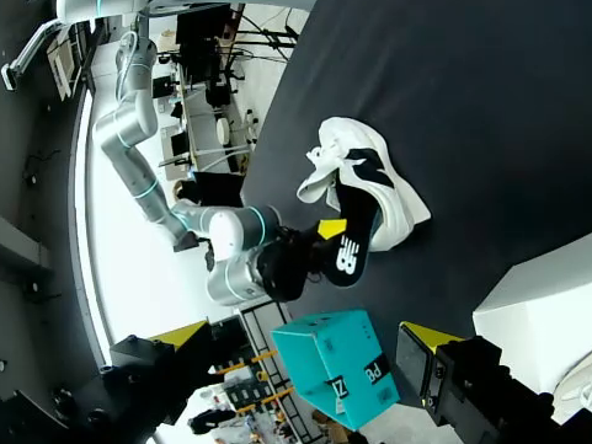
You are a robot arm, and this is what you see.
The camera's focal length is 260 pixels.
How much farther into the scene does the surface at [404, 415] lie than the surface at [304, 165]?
38.3 in
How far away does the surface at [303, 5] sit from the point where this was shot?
31.5 in
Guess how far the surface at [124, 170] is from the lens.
23.5 in
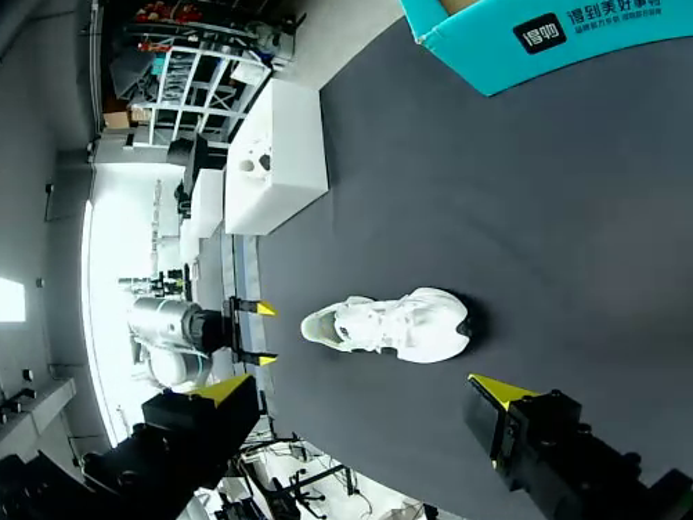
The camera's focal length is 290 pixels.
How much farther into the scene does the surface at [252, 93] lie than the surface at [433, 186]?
115.2 in
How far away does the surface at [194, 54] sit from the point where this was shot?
93.3 in
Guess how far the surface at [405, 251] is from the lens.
18.2 in
